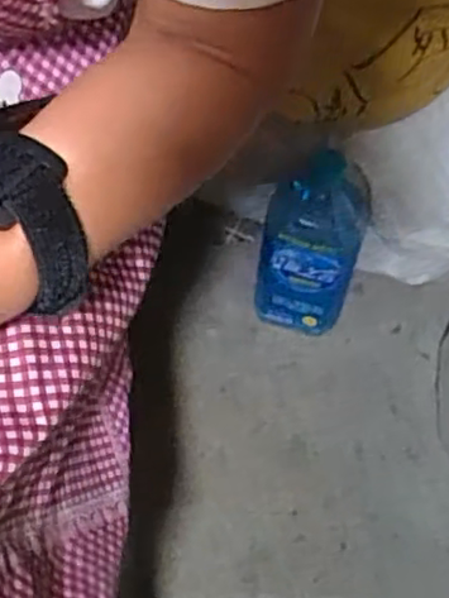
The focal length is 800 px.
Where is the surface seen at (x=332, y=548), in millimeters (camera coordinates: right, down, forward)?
(95, 223, 713)

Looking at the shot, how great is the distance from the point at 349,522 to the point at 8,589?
47.3cm

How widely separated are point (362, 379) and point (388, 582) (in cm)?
20.0

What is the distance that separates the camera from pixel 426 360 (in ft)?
2.682

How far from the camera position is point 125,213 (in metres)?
0.289

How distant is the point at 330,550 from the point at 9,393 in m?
0.483

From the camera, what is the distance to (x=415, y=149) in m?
0.717

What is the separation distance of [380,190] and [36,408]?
19.91 inches

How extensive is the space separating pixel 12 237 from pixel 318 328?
586 mm

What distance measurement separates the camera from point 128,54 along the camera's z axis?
30.5 cm

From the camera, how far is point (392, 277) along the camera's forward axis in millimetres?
862

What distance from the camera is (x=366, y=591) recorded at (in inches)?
27.26

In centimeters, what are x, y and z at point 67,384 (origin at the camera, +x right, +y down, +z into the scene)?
(-6.3, 3.5, 31.6)

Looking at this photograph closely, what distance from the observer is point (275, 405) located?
78.8 centimetres

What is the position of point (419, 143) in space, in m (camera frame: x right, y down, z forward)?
(0.165, -0.132, 0.712)

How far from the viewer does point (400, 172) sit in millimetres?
726

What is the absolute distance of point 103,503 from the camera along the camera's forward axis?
417mm

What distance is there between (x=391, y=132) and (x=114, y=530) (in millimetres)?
453
